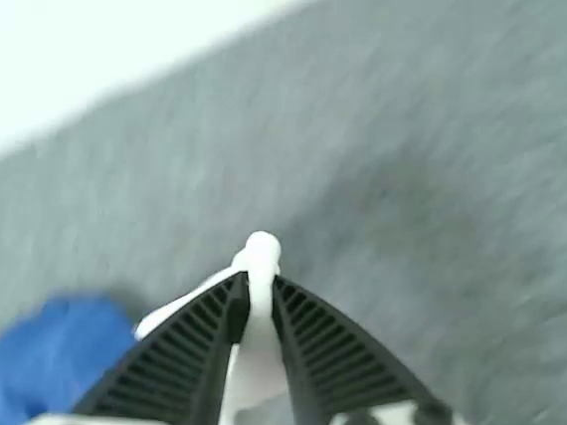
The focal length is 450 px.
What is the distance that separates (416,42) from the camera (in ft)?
1.231

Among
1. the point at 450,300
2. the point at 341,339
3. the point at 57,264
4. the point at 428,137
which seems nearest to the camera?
the point at 341,339

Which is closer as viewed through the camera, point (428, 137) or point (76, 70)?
point (428, 137)

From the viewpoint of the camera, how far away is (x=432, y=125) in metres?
0.348

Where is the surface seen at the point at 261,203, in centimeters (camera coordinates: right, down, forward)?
(-1.8, -0.7, 36.1)

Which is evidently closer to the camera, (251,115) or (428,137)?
(428,137)

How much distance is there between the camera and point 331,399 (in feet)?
0.282

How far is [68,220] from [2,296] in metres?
0.084

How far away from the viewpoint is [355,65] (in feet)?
1.255

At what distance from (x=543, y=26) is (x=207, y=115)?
0.931 ft

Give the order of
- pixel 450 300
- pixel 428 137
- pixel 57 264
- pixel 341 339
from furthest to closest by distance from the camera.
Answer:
pixel 57 264 → pixel 428 137 → pixel 450 300 → pixel 341 339

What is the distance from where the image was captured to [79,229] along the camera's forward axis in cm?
39.4

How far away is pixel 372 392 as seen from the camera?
0.281 ft

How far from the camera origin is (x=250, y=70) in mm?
407

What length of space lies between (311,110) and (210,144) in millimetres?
93

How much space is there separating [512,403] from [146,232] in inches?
11.46

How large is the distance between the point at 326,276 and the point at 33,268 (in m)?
0.257

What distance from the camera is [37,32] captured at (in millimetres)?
364

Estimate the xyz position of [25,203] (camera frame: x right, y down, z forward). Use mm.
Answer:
(-239, -8, 418)

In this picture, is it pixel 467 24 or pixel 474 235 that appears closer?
pixel 474 235

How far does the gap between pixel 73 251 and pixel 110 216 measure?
1.71 inches

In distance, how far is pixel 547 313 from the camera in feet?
0.940

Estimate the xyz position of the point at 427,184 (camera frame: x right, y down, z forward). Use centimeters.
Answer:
(10.7, -2.1, 33.3)
